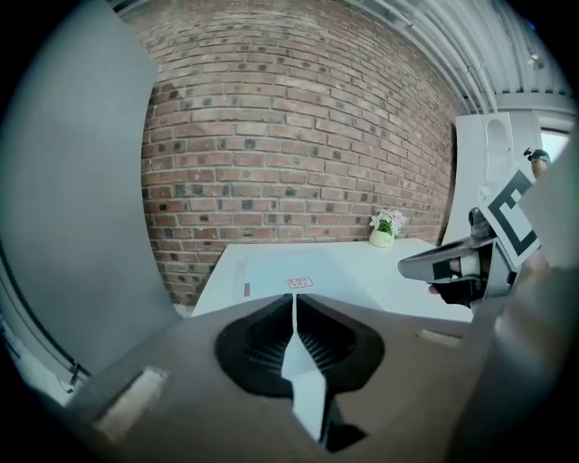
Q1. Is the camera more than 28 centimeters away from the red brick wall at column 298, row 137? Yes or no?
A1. Yes.

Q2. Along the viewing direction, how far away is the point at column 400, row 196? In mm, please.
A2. Around 673 millimeters.

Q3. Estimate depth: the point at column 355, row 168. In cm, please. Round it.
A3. Around 56 centimeters.

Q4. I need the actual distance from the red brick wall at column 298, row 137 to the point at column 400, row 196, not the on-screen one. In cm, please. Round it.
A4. Around 67 centimeters.

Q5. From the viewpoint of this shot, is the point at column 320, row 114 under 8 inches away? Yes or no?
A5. No.

